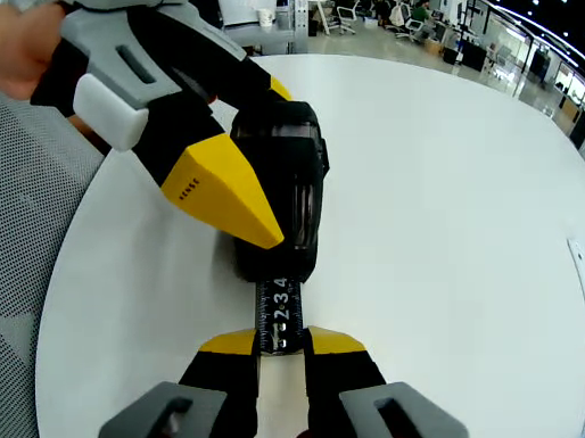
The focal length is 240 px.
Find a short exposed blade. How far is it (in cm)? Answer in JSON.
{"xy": [278, 305], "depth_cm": 10.9}
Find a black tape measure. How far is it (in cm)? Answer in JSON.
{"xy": [283, 192], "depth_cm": 9.8}
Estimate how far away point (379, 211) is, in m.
0.170
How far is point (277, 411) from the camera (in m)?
0.098
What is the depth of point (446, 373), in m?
0.096
